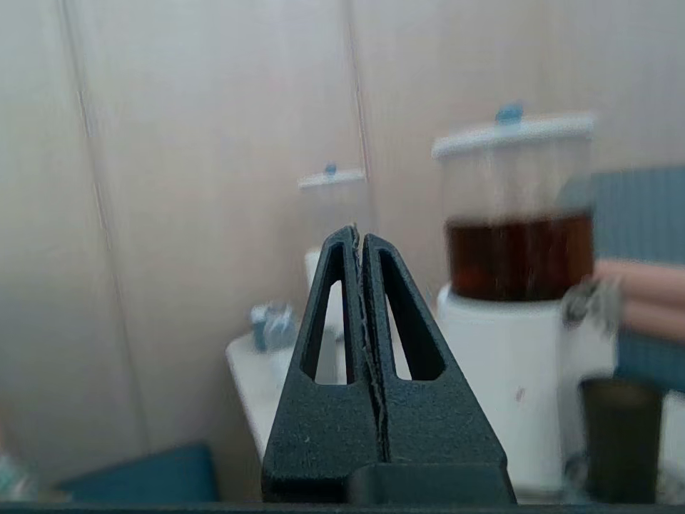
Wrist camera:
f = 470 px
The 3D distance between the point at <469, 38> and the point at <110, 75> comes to 123 cm.
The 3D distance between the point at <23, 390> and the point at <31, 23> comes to 105 cm.
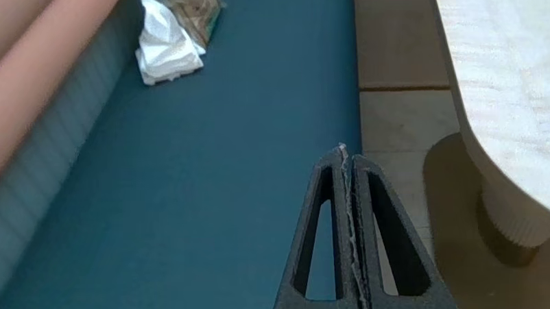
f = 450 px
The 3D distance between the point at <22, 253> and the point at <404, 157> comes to 111 cm.
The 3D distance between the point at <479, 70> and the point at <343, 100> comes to 50 cm.
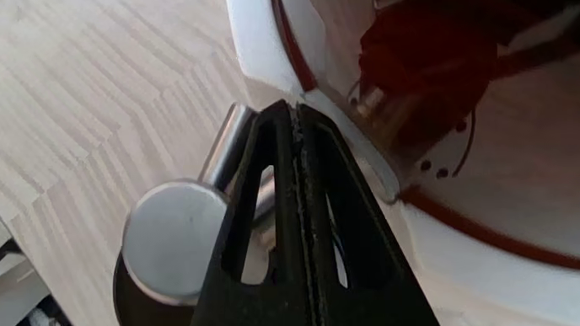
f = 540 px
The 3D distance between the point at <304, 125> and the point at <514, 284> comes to 6 cm.
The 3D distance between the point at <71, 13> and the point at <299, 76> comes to 35 cm.
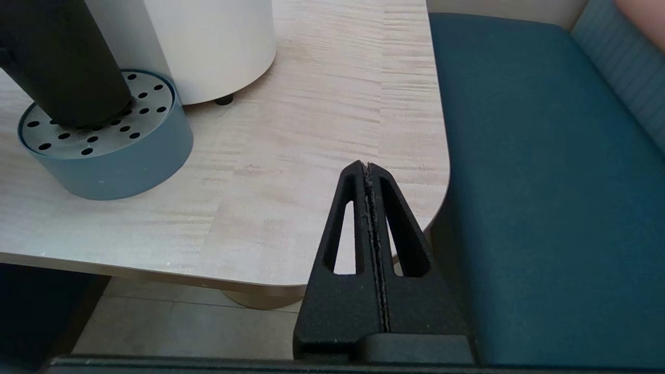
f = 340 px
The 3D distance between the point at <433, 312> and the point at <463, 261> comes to 57 cm.
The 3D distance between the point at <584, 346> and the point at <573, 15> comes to 116 cm.
